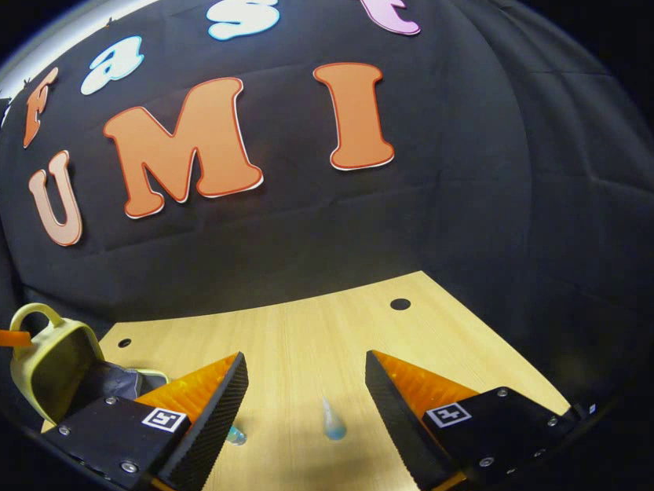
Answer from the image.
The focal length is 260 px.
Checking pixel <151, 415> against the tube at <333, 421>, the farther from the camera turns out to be the tube at <333, 421>.
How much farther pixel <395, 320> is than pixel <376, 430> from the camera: 256 millimeters.
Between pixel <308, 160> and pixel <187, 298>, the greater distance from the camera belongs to pixel <187, 298>.
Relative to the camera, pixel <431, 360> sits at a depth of 403 millimeters.
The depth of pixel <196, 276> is 585 millimeters.
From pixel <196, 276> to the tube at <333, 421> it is 503 millimeters.
